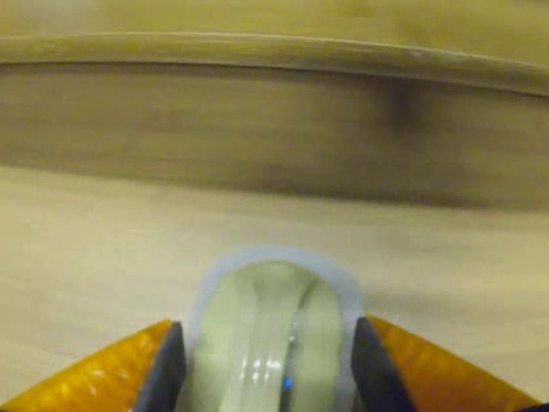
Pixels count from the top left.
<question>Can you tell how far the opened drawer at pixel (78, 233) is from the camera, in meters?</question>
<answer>approximately 0.21 m</answer>
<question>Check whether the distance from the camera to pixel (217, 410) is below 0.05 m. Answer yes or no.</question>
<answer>no</answer>
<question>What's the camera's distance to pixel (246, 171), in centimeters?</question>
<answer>approximately 22 cm</answer>
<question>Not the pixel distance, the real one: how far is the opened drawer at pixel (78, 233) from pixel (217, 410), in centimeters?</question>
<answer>approximately 13 cm</answer>
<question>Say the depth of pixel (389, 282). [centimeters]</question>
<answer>approximately 19 cm</answer>
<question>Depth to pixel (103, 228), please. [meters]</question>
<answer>approximately 0.21 m</answer>
